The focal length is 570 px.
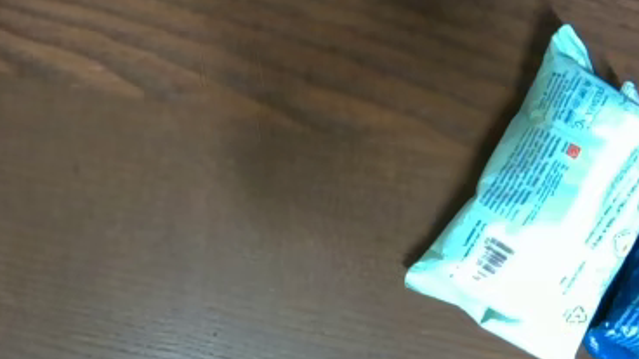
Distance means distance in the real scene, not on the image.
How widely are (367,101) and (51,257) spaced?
163 mm

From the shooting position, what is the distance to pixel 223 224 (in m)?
0.260

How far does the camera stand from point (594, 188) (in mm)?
234

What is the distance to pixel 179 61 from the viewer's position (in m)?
0.267

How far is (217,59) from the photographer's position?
0.268 metres

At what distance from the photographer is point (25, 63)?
26.3cm

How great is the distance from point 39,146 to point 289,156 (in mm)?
115

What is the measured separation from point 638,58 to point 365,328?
18.5 cm

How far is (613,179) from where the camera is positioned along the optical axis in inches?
9.24

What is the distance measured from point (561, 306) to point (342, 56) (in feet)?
0.491

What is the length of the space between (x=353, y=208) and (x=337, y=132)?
1.43 inches

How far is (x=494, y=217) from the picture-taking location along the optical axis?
0.240 metres

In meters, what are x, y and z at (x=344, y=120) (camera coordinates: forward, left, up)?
(0.268, -0.012, 0.027)

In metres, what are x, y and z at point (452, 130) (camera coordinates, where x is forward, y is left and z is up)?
(0.270, -0.062, 0.022)

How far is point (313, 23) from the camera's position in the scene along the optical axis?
272mm

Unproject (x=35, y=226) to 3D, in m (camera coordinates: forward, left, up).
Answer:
(0.256, 0.130, -0.022)

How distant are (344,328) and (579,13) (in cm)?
18.8

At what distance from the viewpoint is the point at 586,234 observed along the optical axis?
0.773 feet
